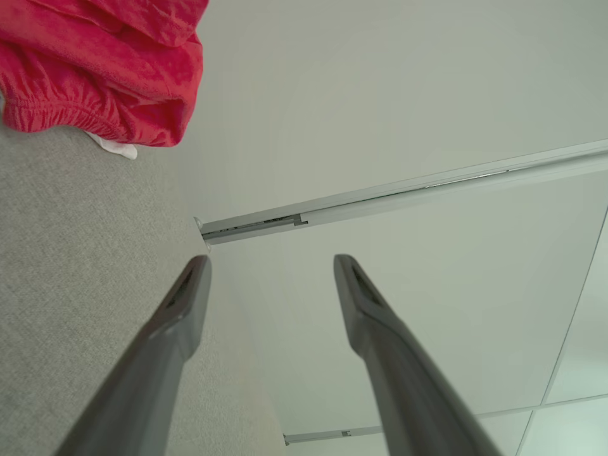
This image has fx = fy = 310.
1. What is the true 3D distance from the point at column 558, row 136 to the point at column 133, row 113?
0.889 meters
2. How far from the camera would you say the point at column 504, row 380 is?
1.146 meters
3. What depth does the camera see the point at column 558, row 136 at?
0.743 meters
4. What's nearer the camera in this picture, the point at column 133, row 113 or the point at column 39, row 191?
the point at column 39, row 191
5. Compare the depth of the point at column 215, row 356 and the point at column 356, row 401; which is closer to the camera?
the point at column 215, row 356
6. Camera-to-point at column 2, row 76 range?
0.132 meters
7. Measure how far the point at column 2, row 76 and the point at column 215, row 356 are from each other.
0.315 meters
